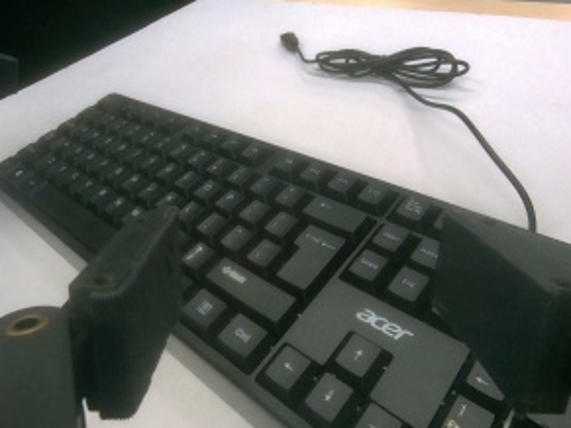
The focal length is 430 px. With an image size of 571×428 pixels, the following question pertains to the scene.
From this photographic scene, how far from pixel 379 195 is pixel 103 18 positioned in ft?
1.735

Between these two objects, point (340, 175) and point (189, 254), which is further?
point (340, 175)

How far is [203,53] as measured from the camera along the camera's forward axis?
18.00 inches

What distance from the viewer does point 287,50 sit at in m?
0.428

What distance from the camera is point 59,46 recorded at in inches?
21.26

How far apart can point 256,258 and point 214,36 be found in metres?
0.373

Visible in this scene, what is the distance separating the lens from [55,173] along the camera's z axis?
0.295 metres

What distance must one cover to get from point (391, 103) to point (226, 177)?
0.147 metres

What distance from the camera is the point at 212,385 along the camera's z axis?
0.183 metres

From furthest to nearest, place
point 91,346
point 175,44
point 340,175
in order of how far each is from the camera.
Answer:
point 175,44
point 340,175
point 91,346

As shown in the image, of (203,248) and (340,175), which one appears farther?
(340,175)

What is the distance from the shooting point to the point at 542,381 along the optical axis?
0.224 feet

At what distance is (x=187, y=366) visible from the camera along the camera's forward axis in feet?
0.630

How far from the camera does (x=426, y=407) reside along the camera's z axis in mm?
147

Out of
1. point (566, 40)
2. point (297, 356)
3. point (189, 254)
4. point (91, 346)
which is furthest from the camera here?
point (566, 40)

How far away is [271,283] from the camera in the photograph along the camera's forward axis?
19.8 centimetres

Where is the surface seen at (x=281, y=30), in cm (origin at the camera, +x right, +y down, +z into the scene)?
(-0.5, -20.4, 46.9)

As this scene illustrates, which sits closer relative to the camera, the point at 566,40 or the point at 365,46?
the point at 566,40

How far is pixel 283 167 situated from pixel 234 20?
1.147 ft

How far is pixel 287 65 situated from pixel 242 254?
24.9 cm

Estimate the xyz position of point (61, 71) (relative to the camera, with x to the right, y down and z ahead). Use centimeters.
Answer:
(-26.7, -17.0, 49.4)

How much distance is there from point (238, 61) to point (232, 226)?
0.258 metres

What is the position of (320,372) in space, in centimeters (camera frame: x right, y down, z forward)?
(1.3, 6.0, 16.3)
